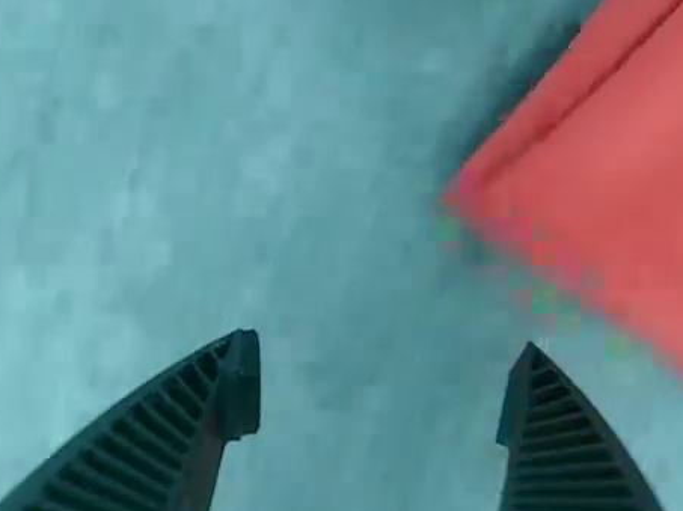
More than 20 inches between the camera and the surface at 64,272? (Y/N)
N
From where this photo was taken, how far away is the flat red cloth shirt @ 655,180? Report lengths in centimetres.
20.7 centimetres
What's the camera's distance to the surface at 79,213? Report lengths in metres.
0.228 metres
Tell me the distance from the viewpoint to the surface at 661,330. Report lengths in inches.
8.7 inches
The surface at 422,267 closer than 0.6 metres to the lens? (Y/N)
Y
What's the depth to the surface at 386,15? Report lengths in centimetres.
21.9 centimetres
